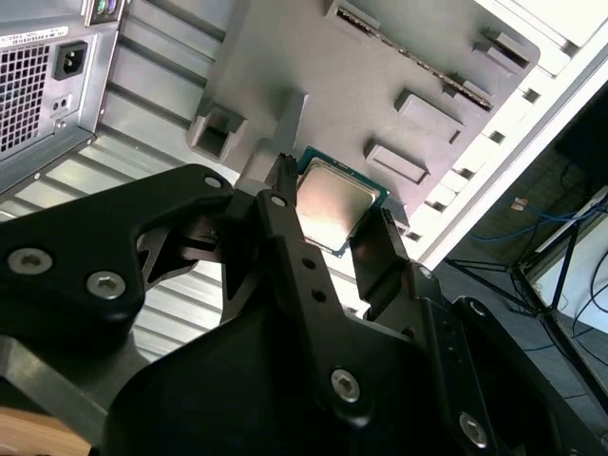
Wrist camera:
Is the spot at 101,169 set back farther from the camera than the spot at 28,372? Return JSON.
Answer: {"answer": true}
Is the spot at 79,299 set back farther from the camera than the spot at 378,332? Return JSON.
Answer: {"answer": false}
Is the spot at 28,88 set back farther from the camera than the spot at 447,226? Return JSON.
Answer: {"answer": false}
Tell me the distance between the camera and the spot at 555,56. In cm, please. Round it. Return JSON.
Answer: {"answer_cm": 29}
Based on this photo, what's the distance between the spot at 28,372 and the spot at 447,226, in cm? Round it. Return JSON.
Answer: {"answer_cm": 37}
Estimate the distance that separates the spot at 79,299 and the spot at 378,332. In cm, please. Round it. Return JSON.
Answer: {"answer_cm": 6}
